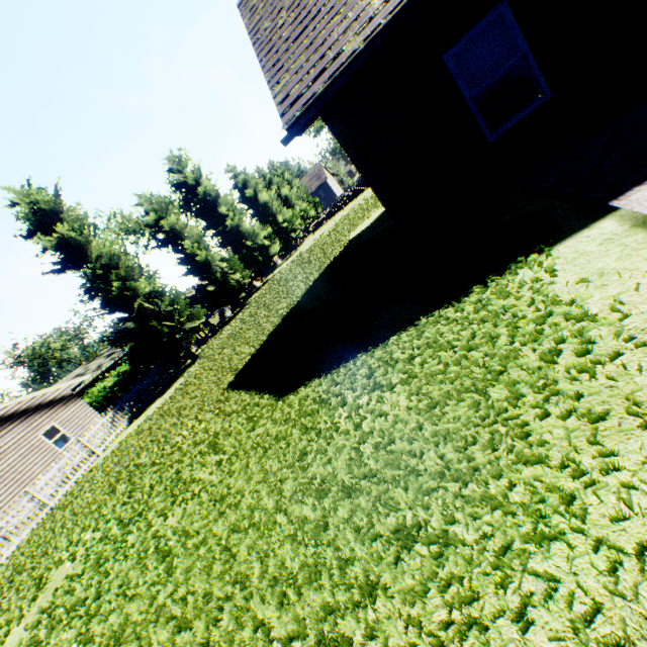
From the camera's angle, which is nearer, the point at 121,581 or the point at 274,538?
the point at 274,538

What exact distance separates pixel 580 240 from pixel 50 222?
20.9 metres

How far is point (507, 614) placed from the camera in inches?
61.2

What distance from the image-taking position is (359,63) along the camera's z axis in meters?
5.18

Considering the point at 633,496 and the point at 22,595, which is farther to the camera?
the point at 22,595

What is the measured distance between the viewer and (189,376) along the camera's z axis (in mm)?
14375

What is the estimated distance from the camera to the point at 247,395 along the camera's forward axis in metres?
6.58

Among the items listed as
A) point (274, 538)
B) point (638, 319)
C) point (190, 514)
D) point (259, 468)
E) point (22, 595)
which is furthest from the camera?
point (22, 595)

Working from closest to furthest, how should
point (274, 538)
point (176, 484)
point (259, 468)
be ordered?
point (274, 538) → point (259, 468) → point (176, 484)

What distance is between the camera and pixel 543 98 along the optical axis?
530 centimetres

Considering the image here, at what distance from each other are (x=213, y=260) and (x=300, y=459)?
23326 mm

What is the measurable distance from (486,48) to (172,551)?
18.0 metres

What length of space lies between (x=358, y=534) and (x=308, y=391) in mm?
2524

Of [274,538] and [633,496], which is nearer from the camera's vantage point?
[633,496]

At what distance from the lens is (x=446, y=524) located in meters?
2.10

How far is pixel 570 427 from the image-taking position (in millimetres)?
2086

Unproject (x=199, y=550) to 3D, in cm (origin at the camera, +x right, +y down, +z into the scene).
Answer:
(-140, 256, 365)

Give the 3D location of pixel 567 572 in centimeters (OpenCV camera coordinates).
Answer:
(120, 123, 159)

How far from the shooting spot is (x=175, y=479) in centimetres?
571

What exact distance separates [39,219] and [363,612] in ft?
67.8

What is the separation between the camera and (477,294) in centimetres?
383

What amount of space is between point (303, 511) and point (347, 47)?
6.93 metres

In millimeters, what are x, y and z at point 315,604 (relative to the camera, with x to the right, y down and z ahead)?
(-52, 1941, 2238)
